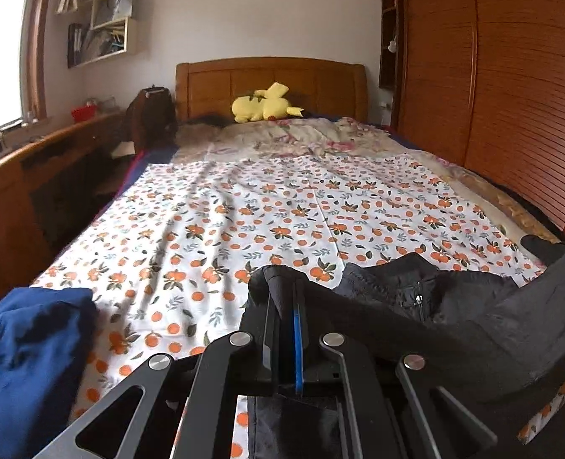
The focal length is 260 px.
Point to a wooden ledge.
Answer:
(35, 146)

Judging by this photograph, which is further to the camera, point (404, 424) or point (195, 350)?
point (195, 350)

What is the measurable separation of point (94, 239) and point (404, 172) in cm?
111.3

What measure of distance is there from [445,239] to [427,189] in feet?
1.019

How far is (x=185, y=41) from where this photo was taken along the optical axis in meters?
1.493

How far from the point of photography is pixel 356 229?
61.2 cm

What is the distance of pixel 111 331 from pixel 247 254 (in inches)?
12.07

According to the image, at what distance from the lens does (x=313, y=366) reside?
6.9cm

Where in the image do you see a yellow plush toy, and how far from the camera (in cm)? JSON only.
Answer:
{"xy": [264, 106], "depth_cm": 159.8}

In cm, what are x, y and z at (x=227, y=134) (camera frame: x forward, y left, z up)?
(148.3, 34.1, 58.0)

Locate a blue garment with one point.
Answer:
(27, 360)

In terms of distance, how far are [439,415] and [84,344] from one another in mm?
417

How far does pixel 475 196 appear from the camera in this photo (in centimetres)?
70.3

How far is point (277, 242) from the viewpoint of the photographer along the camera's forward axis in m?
0.567

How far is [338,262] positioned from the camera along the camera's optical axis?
19.98 inches

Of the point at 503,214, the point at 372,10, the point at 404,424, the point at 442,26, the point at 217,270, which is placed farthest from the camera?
the point at 372,10

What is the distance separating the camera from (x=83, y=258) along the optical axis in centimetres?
48.2

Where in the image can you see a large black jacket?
(447, 318)

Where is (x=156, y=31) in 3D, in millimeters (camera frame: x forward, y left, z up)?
(1389, 992, 1522)

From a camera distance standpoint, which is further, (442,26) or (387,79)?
(387,79)

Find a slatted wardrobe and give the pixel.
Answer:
[519, 87]

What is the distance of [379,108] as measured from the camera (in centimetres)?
197.3
